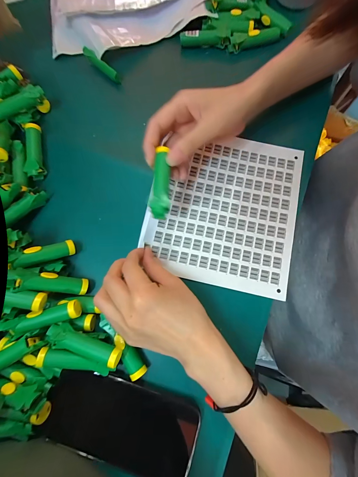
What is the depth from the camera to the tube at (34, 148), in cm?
30.9
